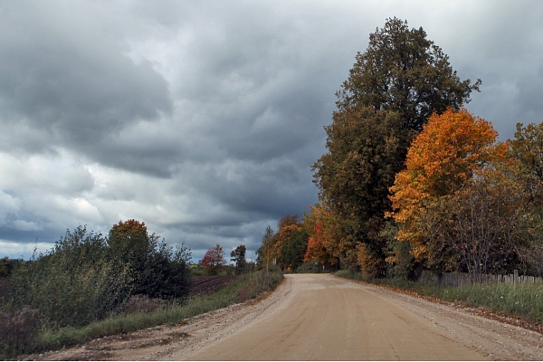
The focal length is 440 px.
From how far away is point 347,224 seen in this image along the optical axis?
3975 centimetres

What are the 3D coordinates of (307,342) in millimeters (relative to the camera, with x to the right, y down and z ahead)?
(846, 3821, 10320)

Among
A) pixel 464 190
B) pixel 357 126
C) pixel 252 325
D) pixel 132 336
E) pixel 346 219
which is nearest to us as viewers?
pixel 132 336

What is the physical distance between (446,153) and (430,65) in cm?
1137

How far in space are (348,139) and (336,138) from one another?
6.06ft

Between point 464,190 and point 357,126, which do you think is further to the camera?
point 357,126

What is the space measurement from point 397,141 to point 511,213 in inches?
412

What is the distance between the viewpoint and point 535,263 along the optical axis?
1784 centimetres

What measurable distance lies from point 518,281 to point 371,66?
22.7m

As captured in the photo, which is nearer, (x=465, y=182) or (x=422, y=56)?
(x=465, y=182)

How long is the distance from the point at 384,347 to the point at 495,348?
2.45 meters

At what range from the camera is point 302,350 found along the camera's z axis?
9.35 m

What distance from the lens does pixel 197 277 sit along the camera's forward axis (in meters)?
68.4

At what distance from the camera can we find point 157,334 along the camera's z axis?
12.3 meters

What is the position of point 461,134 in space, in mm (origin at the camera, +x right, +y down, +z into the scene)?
(10450, -2569, 24047)

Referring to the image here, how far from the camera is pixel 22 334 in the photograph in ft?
32.1

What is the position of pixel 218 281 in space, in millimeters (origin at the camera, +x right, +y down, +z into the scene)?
(-6746, 12859, 55594)

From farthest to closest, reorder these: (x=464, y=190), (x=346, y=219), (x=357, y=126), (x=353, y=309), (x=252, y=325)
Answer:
(x=346, y=219) > (x=357, y=126) > (x=464, y=190) > (x=353, y=309) > (x=252, y=325)

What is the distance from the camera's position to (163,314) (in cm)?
1533

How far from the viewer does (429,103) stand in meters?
34.2

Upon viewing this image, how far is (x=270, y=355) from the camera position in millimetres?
8953

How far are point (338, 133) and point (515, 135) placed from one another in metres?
16.7
